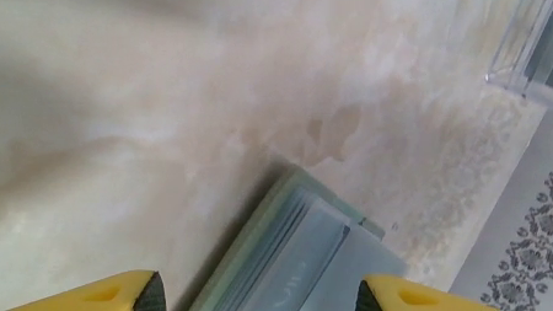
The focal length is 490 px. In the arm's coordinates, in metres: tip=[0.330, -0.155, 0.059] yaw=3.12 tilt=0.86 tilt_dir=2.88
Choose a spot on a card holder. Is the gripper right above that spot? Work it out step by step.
Card holder: at (277, 291)
Going straight down, the gripper lands at: (121, 184)
Offset right in the image ~ 0.045 m
Offset up in the image ~ -0.078 m
Image right, in the arm's axes = (cos(yaw), sin(yaw)) = (cos(3.12), sin(3.12)) = (-1.000, 0.022)
Image up, in the arm's axes = (-sin(yaw), cos(yaw)) = (-0.022, -1.000)
Move = offset right * image right + offset up * image up = 0.045 * (-1.000, 0.022) + (-0.078) * (-0.022, -1.000) = (-0.043, 0.079) m
Target = tip + move = (0.330, -0.155) + (-0.043, 0.079) = (0.287, -0.076) m
Length of the move = sqrt((-0.043)**2 + 0.079**2) = 0.090 m
Lined up (within 0.02 m)? 0.090 >= 0.02, so no
